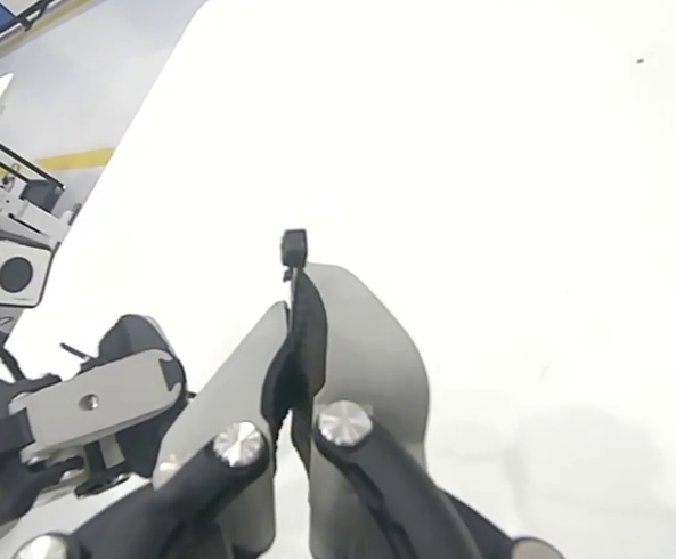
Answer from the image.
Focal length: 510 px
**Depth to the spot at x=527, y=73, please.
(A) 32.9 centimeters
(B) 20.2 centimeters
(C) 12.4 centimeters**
(A) 32.9 centimeters

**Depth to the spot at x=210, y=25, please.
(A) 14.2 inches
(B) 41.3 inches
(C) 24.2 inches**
(C) 24.2 inches

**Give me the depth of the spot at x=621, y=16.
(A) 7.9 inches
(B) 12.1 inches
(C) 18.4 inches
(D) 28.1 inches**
(B) 12.1 inches

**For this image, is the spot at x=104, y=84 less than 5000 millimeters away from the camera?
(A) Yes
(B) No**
(A) Yes

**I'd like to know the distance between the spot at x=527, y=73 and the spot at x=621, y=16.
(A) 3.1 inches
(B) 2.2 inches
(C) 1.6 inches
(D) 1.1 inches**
(B) 2.2 inches

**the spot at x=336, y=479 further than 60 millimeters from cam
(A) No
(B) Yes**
(B) Yes

